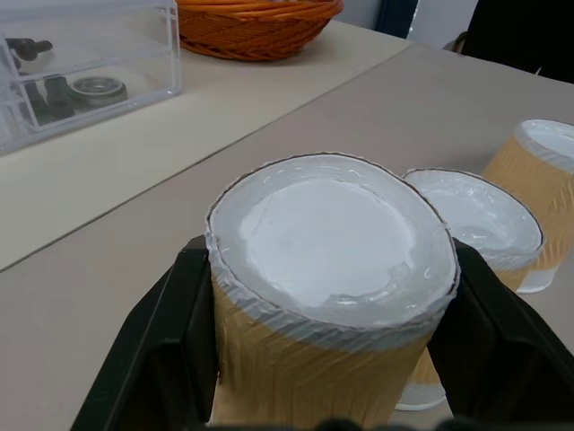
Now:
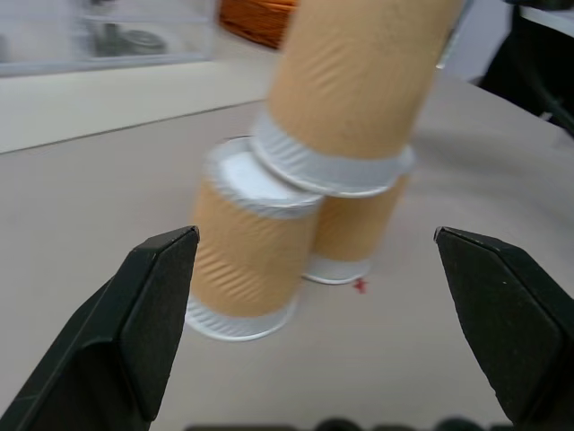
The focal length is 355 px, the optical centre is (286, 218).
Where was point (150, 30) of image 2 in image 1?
[103, 76]
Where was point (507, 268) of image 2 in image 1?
on the gripper
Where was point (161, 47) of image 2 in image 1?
[122, 91]
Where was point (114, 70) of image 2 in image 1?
[69, 134]
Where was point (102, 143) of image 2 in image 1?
[75, 249]
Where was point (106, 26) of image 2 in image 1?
[46, 83]
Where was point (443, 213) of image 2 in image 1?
hidden
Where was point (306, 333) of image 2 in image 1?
out of view
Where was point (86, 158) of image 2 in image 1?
[57, 281]
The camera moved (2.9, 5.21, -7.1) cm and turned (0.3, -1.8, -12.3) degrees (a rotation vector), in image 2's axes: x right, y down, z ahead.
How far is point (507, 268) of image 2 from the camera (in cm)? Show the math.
Same point in image 1: it moves with the camera, so can't triangulate
Depth by eye ≈ 7.3 cm
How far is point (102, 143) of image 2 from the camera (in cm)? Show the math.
Same point in image 1: (75, 249)
Lens distortion: small
Corrected for the turn = (75, 249) rotated by (-0.3, 1.8, 12.3) degrees = (88, 207)
Parallax in y = 207 - 143 = 64 px
Pixels from centre = 207 - 218 = -11 px
Depth = (focal length * move down - pixels from centre * move ahead) / parallax = (355 * 5.21 - (-11) * (-7.1)) / 64 = (1849.55 - 78.1) / 64 = 1771.45 / 64 = 27.7 cm
